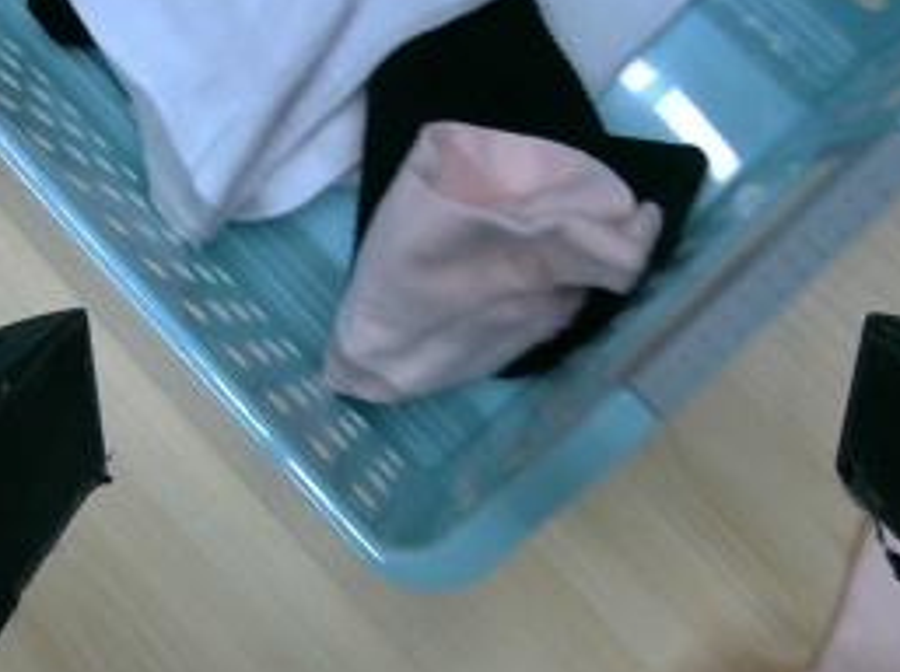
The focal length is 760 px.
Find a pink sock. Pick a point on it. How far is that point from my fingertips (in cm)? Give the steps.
Where the fingertips would meet: at (458, 331), depth ≈ 11.2 cm
Pink sock: at (481, 260), depth ≈ 18.3 cm
Forward = object depth - fingertip depth = 18.3 - 11.2 = 7.1 cm
Right of the fingertips ≈ 1.1 cm
Down from the fingertips ≈ -1.3 cm
Distance = √(forward² + right² + down²) = √(7.1² + 1.1² + (-1.3)²) = 7.3 cm
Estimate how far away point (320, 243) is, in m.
0.251
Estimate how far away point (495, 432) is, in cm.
21.8
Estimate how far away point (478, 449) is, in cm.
21.3
